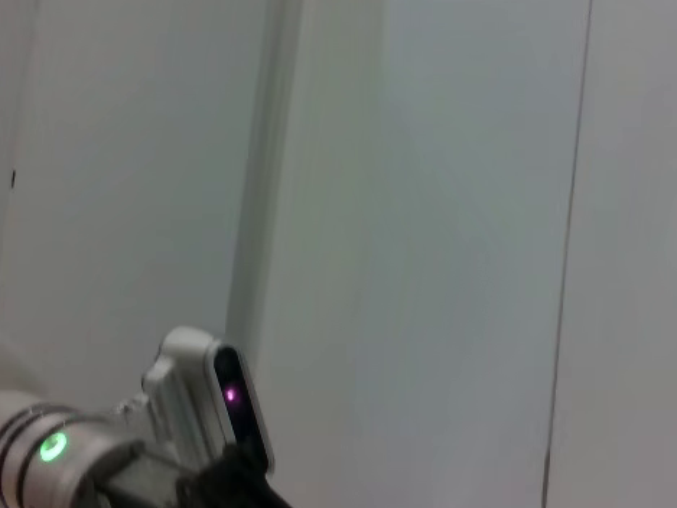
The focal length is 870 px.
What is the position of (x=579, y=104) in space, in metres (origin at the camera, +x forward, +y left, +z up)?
(0.720, -0.199, 0.124)

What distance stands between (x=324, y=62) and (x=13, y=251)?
0.586 metres

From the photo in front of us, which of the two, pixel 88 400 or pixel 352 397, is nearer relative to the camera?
pixel 352 397

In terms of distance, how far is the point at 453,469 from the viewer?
0.835 meters

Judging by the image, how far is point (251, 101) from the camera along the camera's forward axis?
147.5 cm

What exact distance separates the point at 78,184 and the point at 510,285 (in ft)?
2.900

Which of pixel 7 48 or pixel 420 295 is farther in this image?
pixel 7 48

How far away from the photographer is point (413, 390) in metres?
0.925

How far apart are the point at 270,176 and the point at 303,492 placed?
55.5 cm

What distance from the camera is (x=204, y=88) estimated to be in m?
1.459

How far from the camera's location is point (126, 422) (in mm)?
606

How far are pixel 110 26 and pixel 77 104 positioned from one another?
139mm

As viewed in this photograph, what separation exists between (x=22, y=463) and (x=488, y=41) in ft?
1.878

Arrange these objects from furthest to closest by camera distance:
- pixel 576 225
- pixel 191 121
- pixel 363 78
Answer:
pixel 191 121, pixel 363 78, pixel 576 225

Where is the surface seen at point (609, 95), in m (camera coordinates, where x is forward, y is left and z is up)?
(0.686, -0.214, 0.125)

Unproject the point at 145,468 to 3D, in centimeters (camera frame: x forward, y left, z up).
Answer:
(51.2, 11.1, -12.3)

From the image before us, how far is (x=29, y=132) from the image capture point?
1.419 meters

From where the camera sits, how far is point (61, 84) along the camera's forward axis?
1424 mm

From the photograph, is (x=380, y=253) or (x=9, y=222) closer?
(x=380, y=253)

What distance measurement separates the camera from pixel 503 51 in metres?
0.834

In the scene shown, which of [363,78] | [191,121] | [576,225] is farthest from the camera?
[191,121]

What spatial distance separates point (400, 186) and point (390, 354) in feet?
0.631

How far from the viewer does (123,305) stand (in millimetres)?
1460
